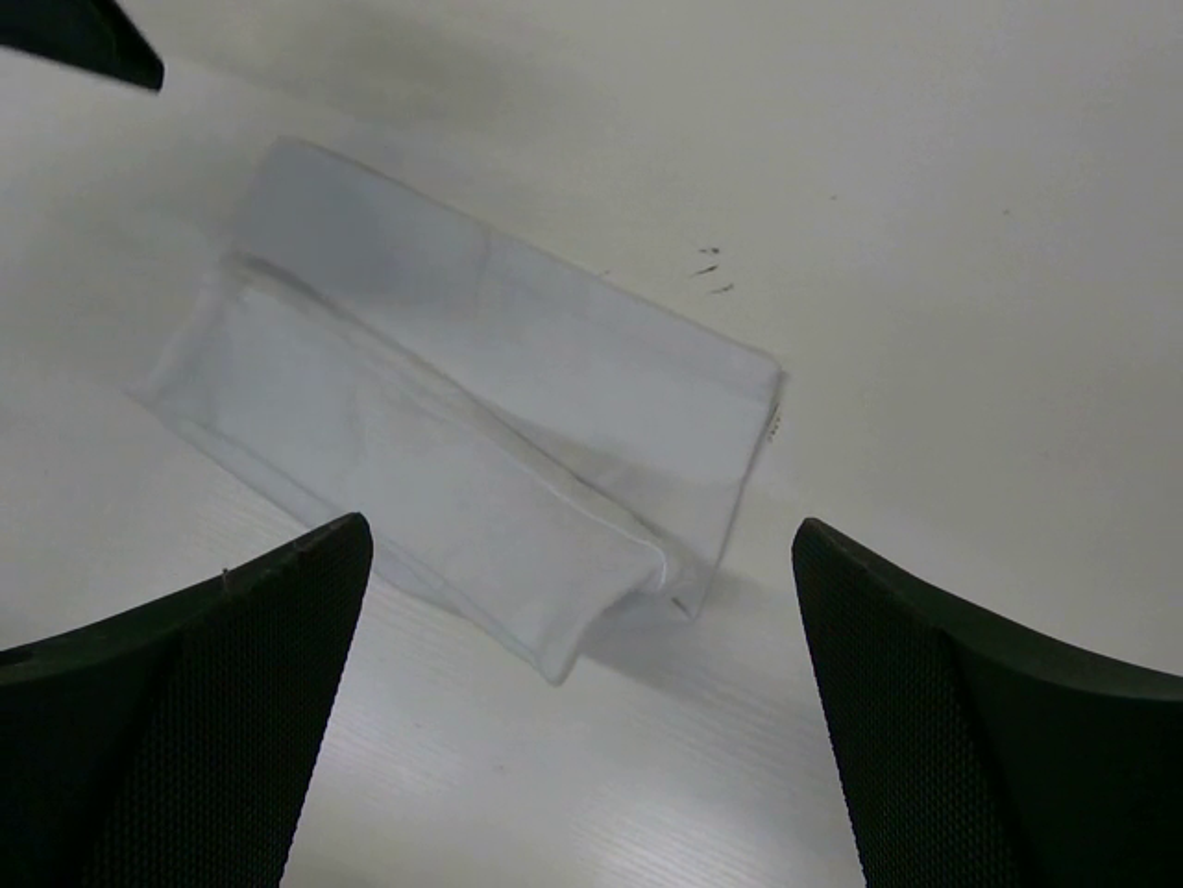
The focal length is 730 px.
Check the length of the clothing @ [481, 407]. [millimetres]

approximately 317 millimetres

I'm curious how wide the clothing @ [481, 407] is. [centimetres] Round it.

approximately 19 centimetres

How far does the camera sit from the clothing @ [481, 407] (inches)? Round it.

approximately 15 inches

